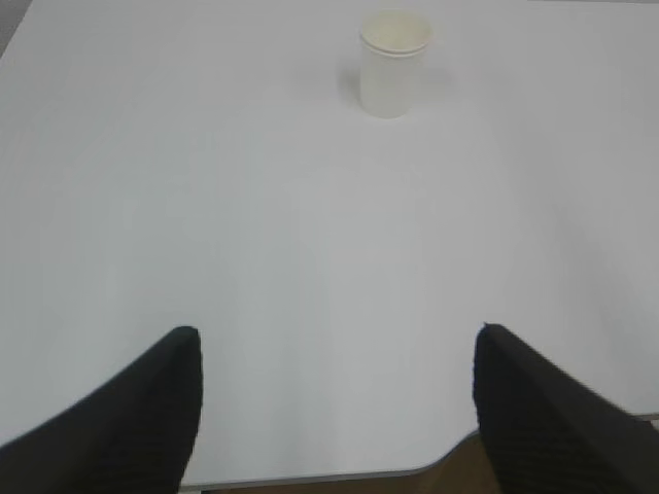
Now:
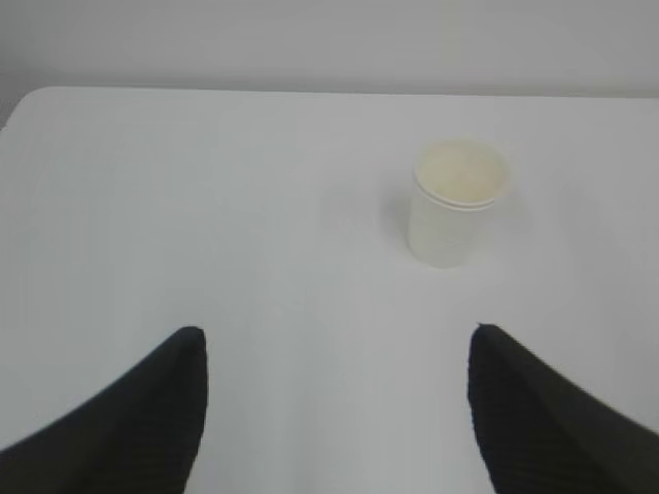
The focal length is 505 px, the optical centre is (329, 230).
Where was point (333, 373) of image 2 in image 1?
[304, 180]
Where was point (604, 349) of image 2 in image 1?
[503, 162]
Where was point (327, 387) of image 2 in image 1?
[300, 188]
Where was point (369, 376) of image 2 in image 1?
[330, 181]
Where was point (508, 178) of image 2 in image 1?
[431, 32]
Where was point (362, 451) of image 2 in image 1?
[326, 222]
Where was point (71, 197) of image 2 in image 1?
[86, 70]
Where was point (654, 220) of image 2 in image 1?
[552, 81]
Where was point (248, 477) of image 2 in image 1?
[246, 237]
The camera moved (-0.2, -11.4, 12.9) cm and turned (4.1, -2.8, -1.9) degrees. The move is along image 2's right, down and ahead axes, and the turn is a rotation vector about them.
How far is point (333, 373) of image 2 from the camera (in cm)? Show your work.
In image 1: (304, 180)
Lens distortion: small
Without the rotation = (304, 180) rotated by (-4.1, 2.8, 1.9) degrees = (330, 216)
Parallax in y = 216 - 373 = -157 px
Pixels from centre = 216 - 230 = -14 px
Depth = (focal length * move down - pixels from centre * move ahead) / parallax = (505 * (-11.4) - (-14) * 12.9) / (-157) = (-5757 - (-180.6)) / (-157) = -5576.4 / (-157) = 35.5 cm
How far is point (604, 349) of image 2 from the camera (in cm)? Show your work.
In image 1: (503, 162)
Lens distortion: small
Without the rotation = (503, 162) rotated by (-4.1, 2.8, 1.9) degrees = (531, 204)
Parallax in y = 204 - 349 = -145 px
Pixels from centre = 204 - 230 = -26 px
Depth = (focal length * move down - pixels from centre * move ahead) / parallax = (505 * (-11.4) - (-26) * 12.9) / (-145) = (-5757 - (-335.4)) / (-145) = -5421.6 / (-145) = 37.4 cm
